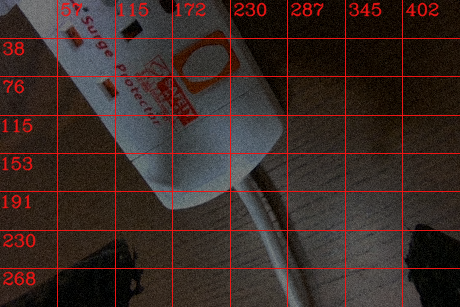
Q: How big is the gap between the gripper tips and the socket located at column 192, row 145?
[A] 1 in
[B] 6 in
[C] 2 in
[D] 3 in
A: [C] 2 in
